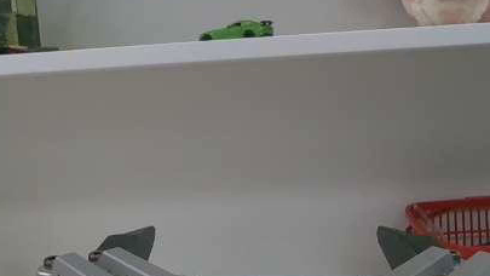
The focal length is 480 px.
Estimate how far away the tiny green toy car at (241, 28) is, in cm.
52.9
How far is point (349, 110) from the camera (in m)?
0.666
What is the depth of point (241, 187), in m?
0.683
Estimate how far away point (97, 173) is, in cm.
68.7
